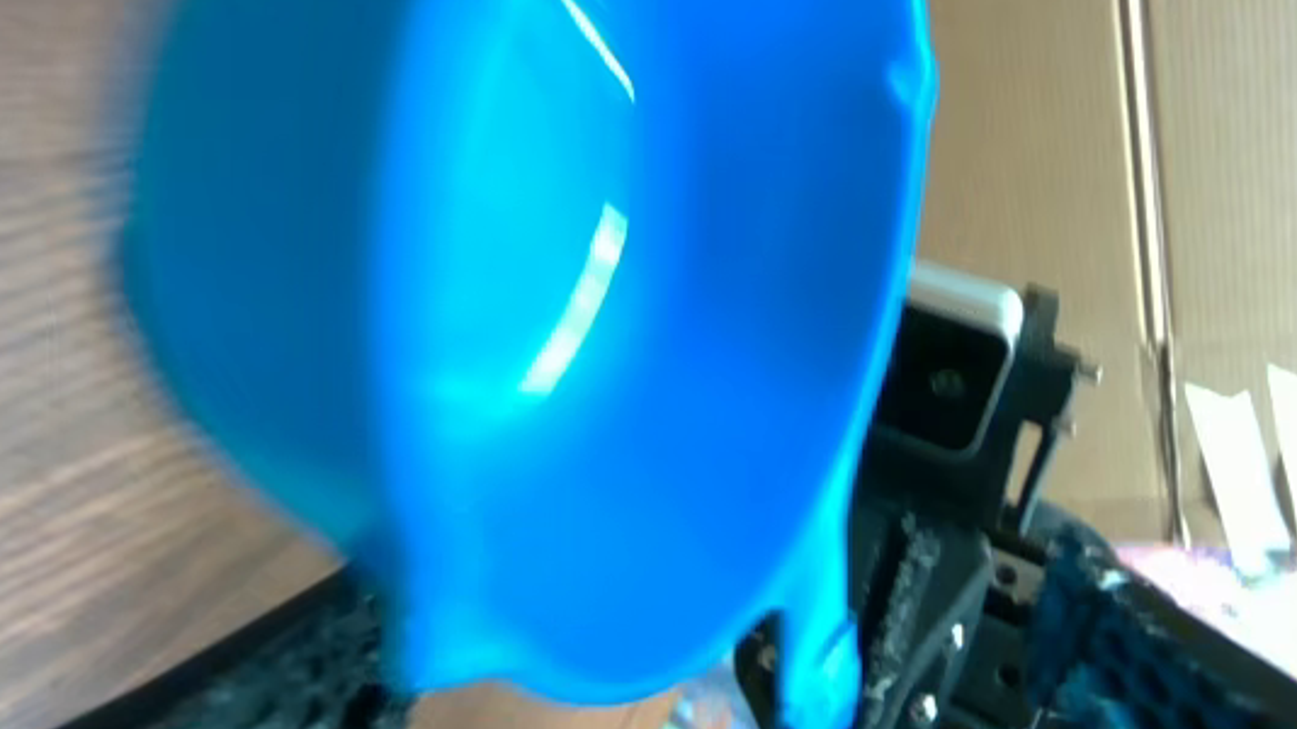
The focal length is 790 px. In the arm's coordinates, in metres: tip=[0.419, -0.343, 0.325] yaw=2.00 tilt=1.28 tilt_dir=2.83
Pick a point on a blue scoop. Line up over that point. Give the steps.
Blue scoop: pixel (630, 336)
Going straight down, the gripper lands at: (735, 584)
Gap right in the picture ≈ 0.008 m (measured parallel to the ground, though from here the point appears left of the landing spot)
Gap up in the picture ≈ 0.036 m
Picture right, in the arm's axes = (cos(yaw), sin(yaw)) = (cos(2.00), sin(2.00)) = (-0.416, 0.909)
Picture up, in the arm's axes = (-sin(yaw), cos(yaw)) = (-0.909, -0.416)
Move = gap right × picture right + gap up × picture up = 0.008 × (-0.416, 0.909) + 0.036 × (-0.909, -0.416) = (-0.036, -0.008) m
New position = tip + move = (0.419, -0.343) + (-0.036, -0.008) = (0.383, -0.351) m
Length of the move = √((-0.036)² + (-0.008)²) = 0.037 m
Lined up before moving (within 0.02 m)? 0.037 ≥ 0.02, so no
